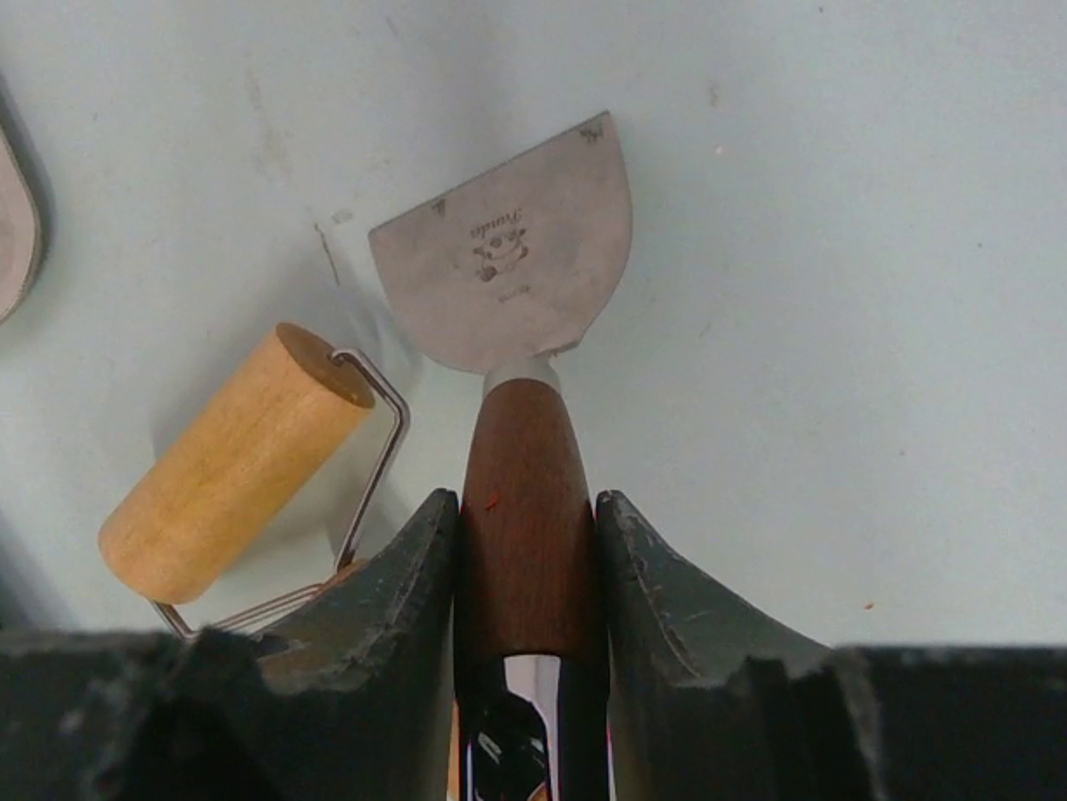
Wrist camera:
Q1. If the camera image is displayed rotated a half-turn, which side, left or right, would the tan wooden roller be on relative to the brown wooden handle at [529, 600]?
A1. Right

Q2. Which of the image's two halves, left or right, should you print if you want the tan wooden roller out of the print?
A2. Right

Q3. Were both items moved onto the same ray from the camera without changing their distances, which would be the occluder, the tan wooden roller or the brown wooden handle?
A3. The brown wooden handle

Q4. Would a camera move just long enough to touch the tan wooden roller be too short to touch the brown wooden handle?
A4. No

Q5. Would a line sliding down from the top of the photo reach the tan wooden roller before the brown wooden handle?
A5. Yes

